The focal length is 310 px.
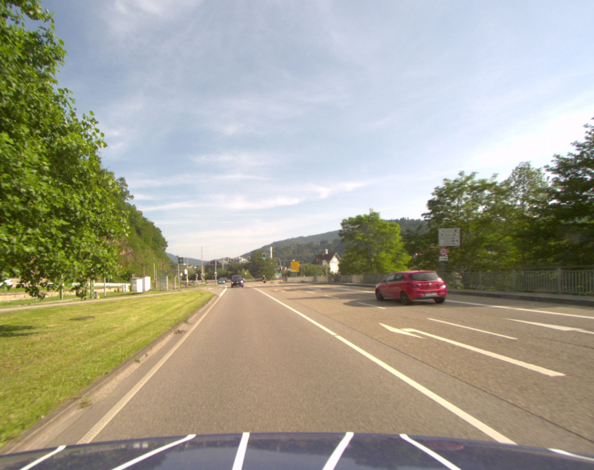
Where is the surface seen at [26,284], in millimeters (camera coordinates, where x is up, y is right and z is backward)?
(-1496, -8609, -8341)

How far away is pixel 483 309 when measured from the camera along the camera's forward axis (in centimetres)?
1279

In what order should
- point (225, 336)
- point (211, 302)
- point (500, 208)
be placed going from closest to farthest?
point (225, 336) < point (211, 302) < point (500, 208)

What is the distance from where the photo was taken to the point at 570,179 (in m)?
22.5

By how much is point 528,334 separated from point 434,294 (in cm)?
397

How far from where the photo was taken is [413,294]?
518 inches

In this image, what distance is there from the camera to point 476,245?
27874 millimetres

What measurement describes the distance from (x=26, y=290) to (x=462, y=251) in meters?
32.4

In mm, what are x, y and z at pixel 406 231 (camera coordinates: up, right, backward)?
(23, 10742, -33904)

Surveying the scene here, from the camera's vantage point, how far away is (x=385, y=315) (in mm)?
11826

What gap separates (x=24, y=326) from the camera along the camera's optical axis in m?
9.82

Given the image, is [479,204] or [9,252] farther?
[479,204]

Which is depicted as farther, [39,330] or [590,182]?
[590,182]

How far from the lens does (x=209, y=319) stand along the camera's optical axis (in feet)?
38.2

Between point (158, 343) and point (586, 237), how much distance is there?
23.4 meters

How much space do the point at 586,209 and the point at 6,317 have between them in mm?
31324

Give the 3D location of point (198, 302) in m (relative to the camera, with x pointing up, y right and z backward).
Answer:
(-4.30, -6.38, -18.51)

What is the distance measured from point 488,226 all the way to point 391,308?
17450mm

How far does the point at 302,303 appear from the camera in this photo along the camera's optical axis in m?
17.1

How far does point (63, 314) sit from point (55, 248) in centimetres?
998

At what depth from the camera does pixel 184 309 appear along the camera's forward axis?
1496 centimetres

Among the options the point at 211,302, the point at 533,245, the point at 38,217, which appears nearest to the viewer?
the point at 38,217

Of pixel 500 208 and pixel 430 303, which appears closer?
pixel 430 303
